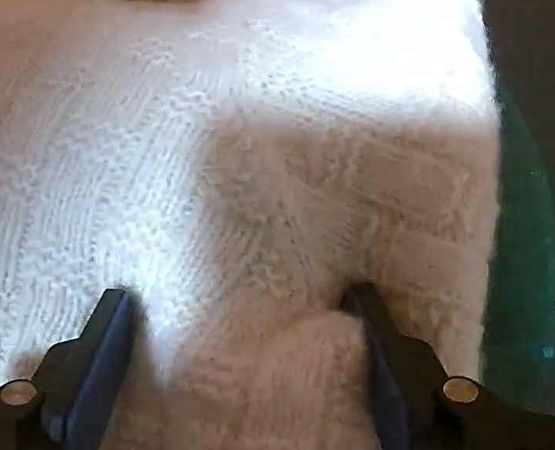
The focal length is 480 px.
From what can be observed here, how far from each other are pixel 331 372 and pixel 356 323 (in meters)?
0.013

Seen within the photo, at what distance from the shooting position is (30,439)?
67mm

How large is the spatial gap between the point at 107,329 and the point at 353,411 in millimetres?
55

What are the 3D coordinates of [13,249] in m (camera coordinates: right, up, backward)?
(-0.072, -0.008, -0.118)

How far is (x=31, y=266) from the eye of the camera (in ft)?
0.383

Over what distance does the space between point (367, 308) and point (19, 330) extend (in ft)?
0.292

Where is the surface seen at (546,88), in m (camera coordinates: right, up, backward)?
(0.120, 0.056, -0.181)

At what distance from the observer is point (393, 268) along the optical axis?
0.117 meters

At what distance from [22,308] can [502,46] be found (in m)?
0.221

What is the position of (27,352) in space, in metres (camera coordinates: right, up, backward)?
(-0.064, -0.035, -0.110)

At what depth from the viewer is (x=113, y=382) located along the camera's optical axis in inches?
3.77

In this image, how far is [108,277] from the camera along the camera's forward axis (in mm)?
116

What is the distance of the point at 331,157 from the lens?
12.0cm

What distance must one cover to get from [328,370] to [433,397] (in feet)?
0.081

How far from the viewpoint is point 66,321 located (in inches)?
4.44

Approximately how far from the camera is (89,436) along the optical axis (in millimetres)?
78

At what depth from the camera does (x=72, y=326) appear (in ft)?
0.369
